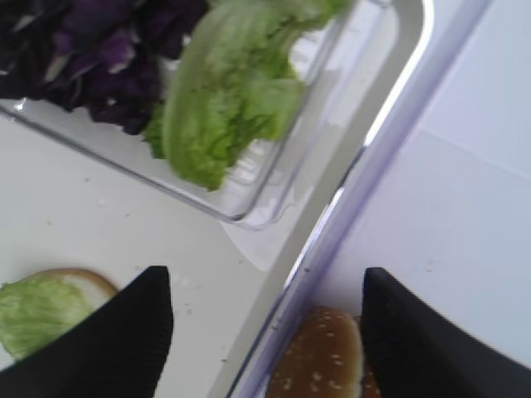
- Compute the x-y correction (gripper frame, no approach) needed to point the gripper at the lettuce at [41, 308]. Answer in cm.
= 13.9 to the left and 8.9 down
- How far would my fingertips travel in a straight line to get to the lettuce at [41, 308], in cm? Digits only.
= 19.8
